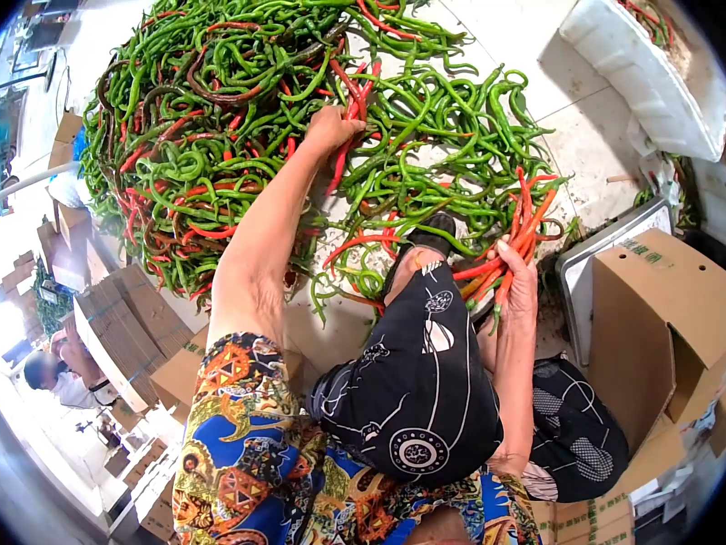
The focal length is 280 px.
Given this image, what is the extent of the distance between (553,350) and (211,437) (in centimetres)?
72.4

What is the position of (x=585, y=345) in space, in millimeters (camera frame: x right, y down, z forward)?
(483, 155, 441)

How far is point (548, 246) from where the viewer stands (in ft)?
1.600

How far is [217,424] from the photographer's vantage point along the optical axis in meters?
0.161

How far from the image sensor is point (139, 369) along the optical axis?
0.676 metres

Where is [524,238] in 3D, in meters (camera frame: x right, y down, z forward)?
(0.232, -0.050, 0.350)

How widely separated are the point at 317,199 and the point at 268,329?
1.284 feet

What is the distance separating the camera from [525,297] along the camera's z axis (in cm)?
32.8

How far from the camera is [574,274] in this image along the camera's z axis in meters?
0.404

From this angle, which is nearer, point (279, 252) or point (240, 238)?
point (240, 238)

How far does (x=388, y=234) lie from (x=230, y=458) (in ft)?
1.612

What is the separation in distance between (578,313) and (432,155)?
0.424 meters

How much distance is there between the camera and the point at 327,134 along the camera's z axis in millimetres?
360

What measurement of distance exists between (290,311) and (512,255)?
1.863ft

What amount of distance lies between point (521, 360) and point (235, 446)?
35.5 centimetres

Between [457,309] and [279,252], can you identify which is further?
[279,252]

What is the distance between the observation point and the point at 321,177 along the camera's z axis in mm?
566

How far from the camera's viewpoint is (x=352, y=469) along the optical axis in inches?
7.77

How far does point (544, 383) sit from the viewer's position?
13.62 inches

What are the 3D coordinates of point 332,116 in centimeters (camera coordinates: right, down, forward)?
(-4.5, -23.9, 37.7)
